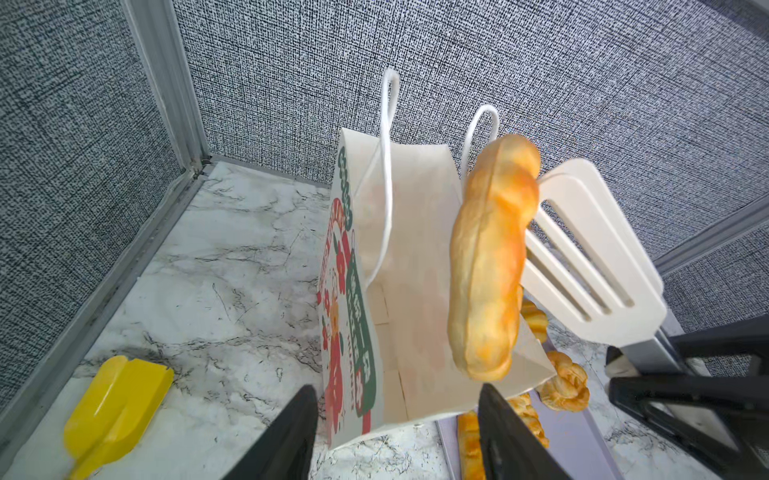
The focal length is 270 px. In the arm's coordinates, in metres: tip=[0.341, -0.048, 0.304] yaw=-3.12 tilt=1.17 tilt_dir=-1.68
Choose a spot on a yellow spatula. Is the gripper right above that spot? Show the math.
Yellow spatula: pixel (116, 403)
Going straight down, the gripper lands at: (317, 456)
Error right in the picture: about -0.211 m
Error up in the picture: about 0.041 m
Picture right, in the arm's axes = (cos(yaw), sin(yaw)) = (cos(-3.12), sin(-3.12)) = (-1.000, -0.022)
Picture up, in the arm's axes = (-sin(yaw), cos(yaw)) = (0.022, -1.000)
Move = error right * picture right + error up * picture up = -0.211 * (-1.000, -0.022) + 0.041 * (0.022, -1.000) = (0.212, -0.036) m
Target = tip + move = (0.341, -0.048) + (0.212, -0.036) = (0.553, -0.084) m
Distance to move = sqrt(0.212^2 + (-0.036)^2) = 0.215 m
Lined up (within 0.02 m)? 0.215 >= 0.02, so no
